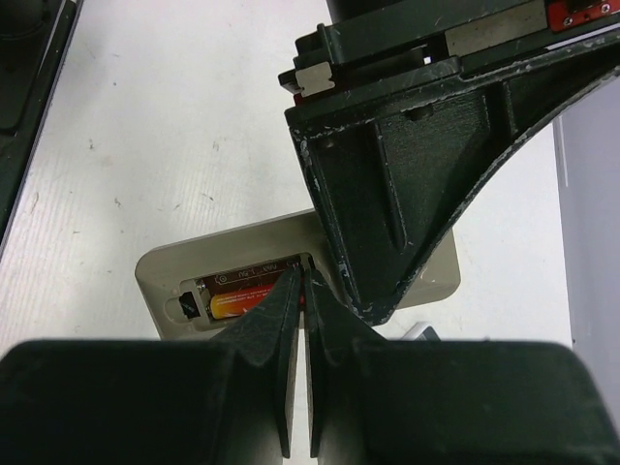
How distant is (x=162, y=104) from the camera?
0.353 m

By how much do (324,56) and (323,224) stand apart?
0.166 feet

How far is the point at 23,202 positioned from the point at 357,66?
0.295 meters

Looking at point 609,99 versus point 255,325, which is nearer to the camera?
point 255,325

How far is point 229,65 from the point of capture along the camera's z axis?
39.3cm

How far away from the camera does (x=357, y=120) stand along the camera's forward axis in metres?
0.106

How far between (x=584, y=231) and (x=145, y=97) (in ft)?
2.202

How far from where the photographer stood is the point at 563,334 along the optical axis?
555 millimetres

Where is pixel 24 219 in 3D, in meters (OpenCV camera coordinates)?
(-0.215, -0.009, 0.286)

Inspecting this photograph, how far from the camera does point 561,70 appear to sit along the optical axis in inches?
4.23

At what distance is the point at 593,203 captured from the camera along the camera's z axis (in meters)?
0.615

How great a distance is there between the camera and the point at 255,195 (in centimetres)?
37.7

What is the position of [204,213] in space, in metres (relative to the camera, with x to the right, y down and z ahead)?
(-0.095, -0.016, 0.350)

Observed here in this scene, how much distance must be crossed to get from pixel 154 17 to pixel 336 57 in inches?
13.74

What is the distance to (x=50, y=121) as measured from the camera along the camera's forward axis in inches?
12.13

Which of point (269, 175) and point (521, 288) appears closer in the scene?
point (269, 175)

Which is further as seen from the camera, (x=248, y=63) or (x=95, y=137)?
(x=248, y=63)

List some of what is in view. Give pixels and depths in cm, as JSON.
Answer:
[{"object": "orange battery", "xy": [243, 301], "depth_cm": 15.2}]
